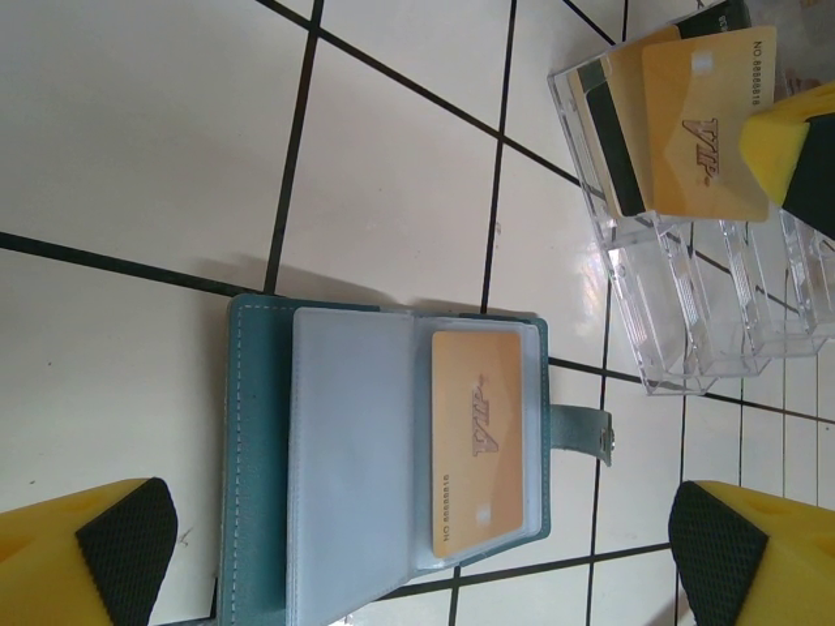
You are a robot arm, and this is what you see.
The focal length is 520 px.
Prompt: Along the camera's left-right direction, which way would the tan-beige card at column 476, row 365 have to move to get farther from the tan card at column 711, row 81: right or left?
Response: left

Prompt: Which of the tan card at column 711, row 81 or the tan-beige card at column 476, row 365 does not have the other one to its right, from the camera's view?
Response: the tan card

